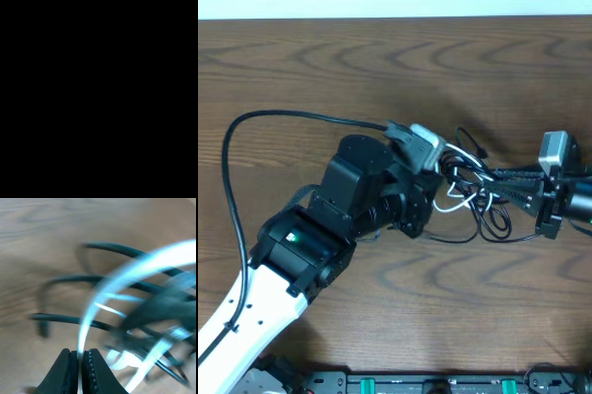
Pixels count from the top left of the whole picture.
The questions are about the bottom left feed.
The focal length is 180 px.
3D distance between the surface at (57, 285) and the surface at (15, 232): 7 in
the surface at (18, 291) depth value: 14 in
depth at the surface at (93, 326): 15 in
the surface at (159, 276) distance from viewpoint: 20 in
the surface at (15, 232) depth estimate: 16 in
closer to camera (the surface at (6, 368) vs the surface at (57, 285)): The surface at (6, 368)
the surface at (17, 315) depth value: 13 in
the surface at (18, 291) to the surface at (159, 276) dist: 15 in
